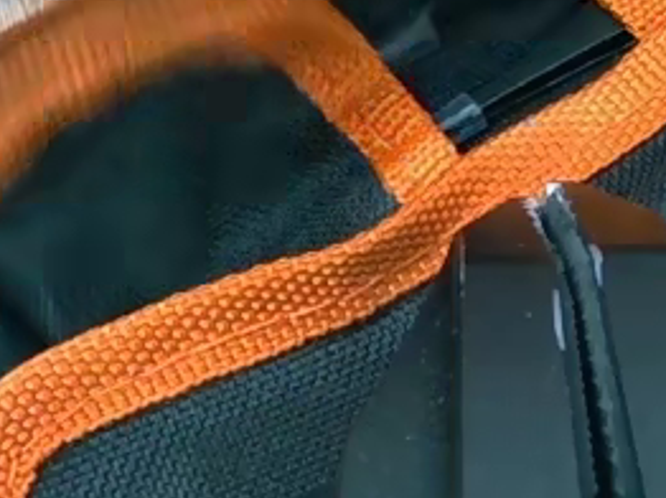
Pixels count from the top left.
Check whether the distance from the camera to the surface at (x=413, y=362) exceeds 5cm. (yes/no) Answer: yes
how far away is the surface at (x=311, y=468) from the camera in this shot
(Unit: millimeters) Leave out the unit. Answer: 98
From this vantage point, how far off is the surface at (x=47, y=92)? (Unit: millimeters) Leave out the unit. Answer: 119
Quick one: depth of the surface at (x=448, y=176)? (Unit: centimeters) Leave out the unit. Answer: 11.1
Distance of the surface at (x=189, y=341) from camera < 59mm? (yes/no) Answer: no
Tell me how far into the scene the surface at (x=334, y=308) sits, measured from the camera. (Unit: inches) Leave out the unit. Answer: 4.2
